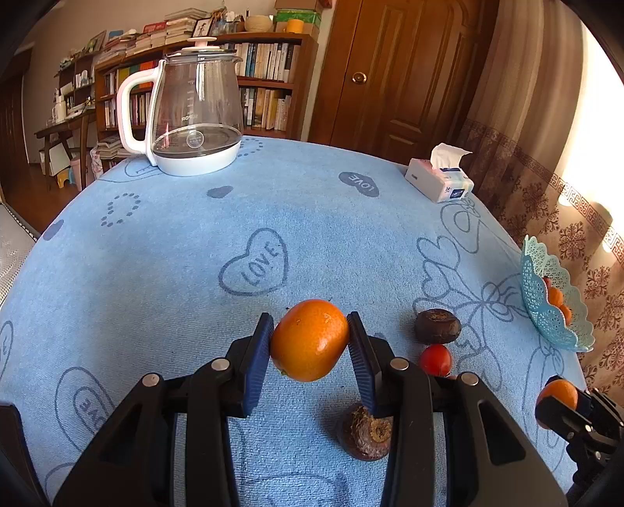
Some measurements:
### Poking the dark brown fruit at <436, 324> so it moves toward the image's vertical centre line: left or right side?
Right

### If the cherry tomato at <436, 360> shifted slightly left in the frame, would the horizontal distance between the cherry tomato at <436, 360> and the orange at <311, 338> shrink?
Yes

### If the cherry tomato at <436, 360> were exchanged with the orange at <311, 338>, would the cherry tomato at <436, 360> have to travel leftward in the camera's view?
Yes

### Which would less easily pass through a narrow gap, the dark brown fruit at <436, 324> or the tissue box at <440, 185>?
The tissue box

